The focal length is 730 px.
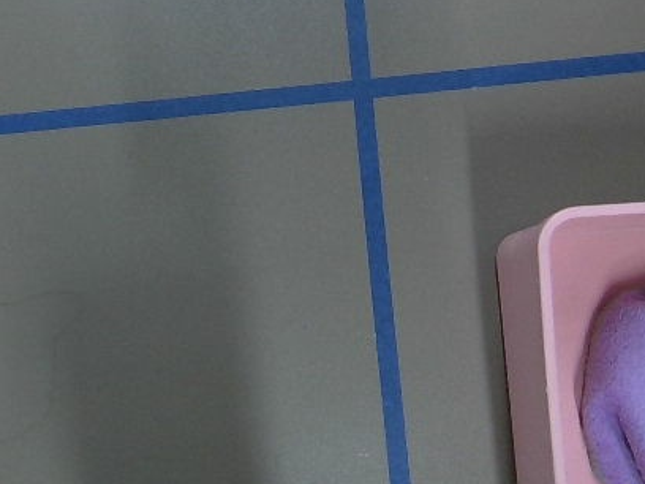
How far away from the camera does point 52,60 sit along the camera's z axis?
369 millimetres

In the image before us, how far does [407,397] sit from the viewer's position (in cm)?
37.3

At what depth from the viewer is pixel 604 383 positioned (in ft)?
1.135

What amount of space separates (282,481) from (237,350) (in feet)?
0.224

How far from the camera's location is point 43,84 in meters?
0.369

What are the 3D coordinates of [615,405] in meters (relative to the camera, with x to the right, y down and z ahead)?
(0.132, 0.073, 0.344)

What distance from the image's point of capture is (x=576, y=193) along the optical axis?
14.68 inches

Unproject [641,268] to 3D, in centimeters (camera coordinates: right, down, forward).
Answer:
(15.5, 1.2, 36.9)

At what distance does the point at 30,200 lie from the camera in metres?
0.370

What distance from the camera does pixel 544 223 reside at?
27.4 centimetres

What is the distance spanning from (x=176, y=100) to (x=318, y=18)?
85 millimetres

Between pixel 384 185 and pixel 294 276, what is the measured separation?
0.065 meters

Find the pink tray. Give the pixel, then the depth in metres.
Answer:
[527,415], 0.329 metres

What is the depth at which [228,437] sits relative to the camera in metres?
0.373

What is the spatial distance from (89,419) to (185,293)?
8.1cm
